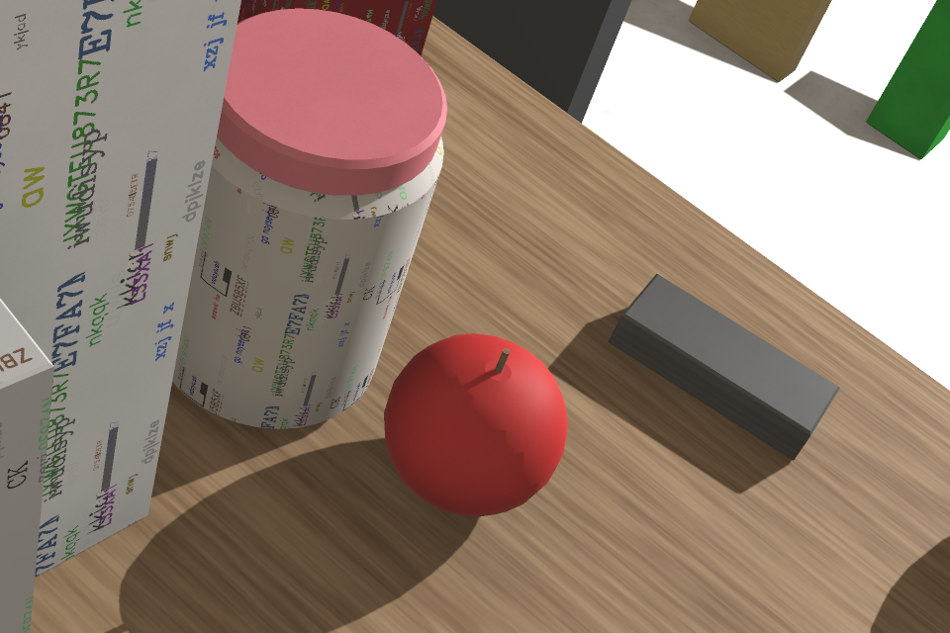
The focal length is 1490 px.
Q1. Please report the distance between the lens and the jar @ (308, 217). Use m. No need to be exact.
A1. 0.46

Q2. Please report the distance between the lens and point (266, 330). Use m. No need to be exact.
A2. 0.49

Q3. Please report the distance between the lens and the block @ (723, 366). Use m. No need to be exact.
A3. 0.60

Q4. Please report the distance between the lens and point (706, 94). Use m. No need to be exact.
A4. 2.11

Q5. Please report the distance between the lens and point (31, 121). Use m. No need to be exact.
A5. 0.33

